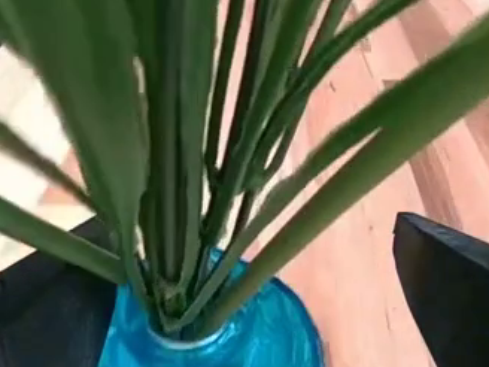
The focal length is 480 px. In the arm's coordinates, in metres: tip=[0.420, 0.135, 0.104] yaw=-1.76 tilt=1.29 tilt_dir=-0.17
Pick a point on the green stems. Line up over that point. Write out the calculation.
Green stems: at (181, 103)
Spot straight below the gripper: (268, 292)
Gap right in the picture ≈ -0.012 m
Gap up in the picture ≈ -0.021 m, ignoring height (the point only appears above the landing spot because of the viewpoint)
Picture right, in the arm's axes = (cos(yaw), sin(yaw)) = (cos(-1.76), sin(-1.76)) = (-0.188, -0.982)
Picture up, in the arm's axes = (-sin(yaw), cos(yaw)) = (0.982, -0.188)
Move = gap right × picture right + gap up × picture up = -0.012 × (-0.188, -0.982) + (-0.021) × (0.982, -0.188) = (-0.018, 0.016) m
New position = tip + move = (0.420, 0.135) + (-0.018, 0.016) = (0.402, 0.151) m
Length of the move = √((-0.018)² + 0.016²) = 0.024 m
Lined up already (within 0.02 m)? 0.024 ≥ 0.02, so no
